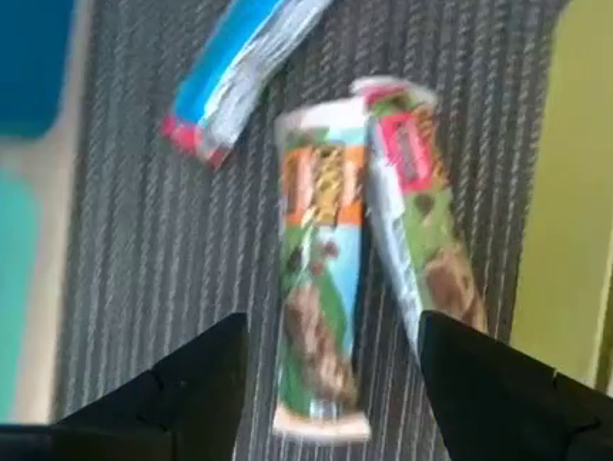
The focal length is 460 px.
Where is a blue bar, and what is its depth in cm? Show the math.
Position in the image: (243, 62)
Endpoints: (209, 36), (270, 78)
Apparent span = √((270 − 209)² + (78 − 36)²) = 74 px
Real span ≈ 2.8 cm
Depth = focal length × real span ÷ apparent span = 460 × 2.8 ÷ 74 = 17.4 cm
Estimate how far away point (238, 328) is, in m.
0.10
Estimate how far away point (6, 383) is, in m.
0.20
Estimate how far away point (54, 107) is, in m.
0.20
